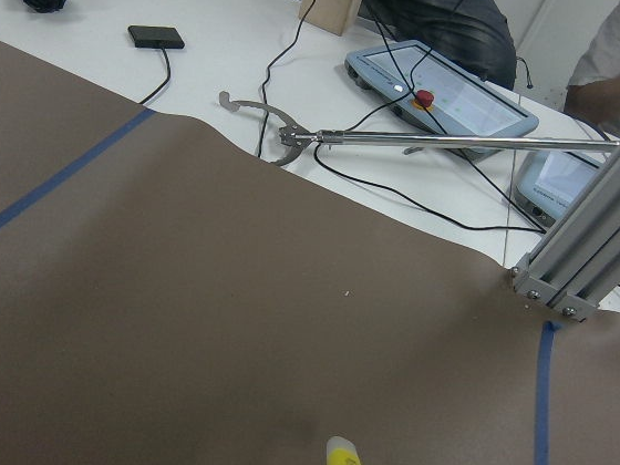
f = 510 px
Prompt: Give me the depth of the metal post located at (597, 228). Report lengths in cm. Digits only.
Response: 37.9

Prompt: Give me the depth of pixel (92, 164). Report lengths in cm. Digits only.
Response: 41.8

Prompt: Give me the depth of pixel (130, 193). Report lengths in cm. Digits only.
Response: 40.6

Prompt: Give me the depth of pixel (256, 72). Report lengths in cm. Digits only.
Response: 81.9

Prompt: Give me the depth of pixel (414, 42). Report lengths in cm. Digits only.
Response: 100.0

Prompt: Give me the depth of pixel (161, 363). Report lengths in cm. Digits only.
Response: 31.1

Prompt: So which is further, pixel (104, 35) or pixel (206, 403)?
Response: pixel (104, 35)

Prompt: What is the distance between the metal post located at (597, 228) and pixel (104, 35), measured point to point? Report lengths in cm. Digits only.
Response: 71.5

